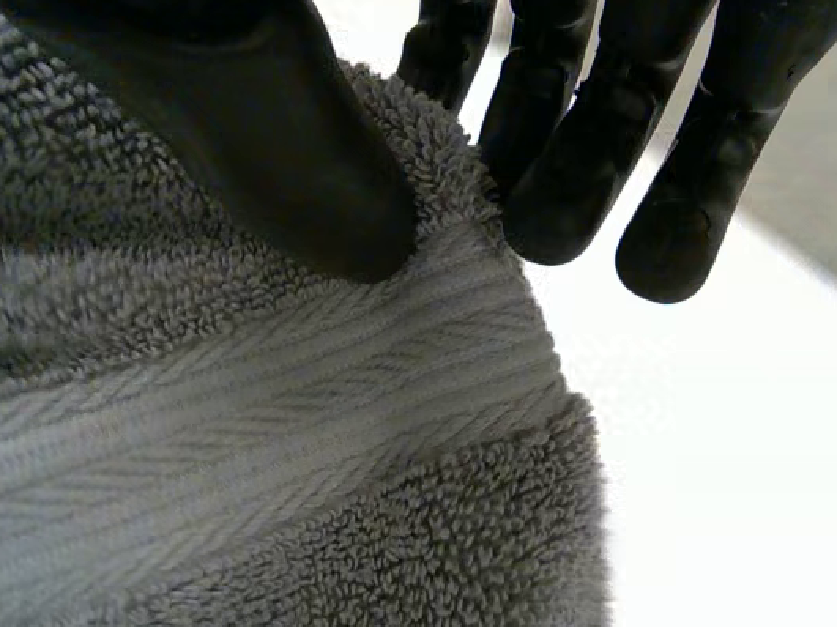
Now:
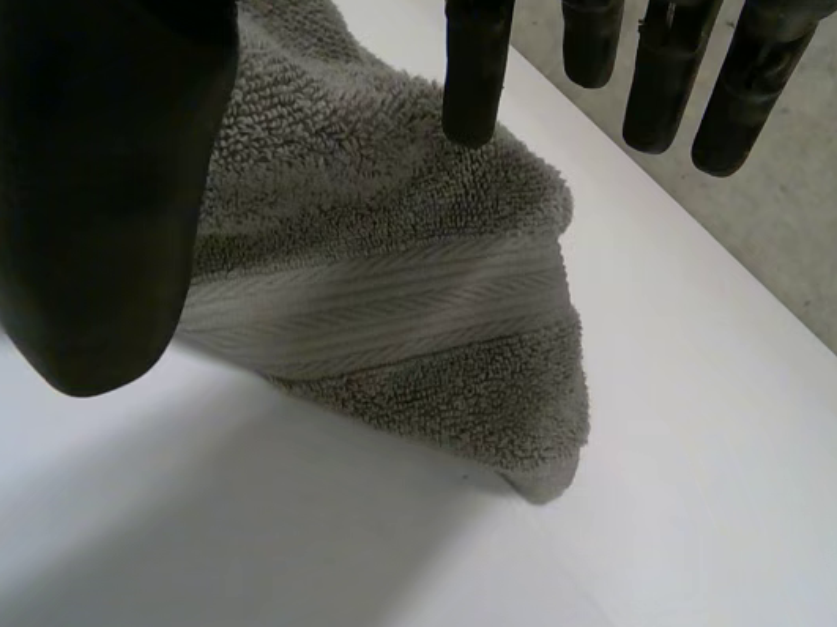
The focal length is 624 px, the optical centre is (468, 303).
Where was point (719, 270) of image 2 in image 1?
out of view
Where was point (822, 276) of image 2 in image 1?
out of view
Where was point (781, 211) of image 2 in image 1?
out of view
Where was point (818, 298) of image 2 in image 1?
out of view
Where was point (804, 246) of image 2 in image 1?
out of view
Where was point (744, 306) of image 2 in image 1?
out of view
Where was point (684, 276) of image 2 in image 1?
out of view
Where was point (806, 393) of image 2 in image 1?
out of view
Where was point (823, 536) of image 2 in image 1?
out of view
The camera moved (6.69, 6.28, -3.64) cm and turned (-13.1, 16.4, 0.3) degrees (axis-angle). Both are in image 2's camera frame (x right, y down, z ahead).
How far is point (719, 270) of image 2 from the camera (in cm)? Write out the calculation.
Same point in image 1: out of view, so can't triangulate
Depth by eye: about 63.6 cm
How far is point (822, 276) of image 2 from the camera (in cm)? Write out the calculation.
Same point in image 1: out of view, so can't triangulate
Depth by eye: about 64.4 cm
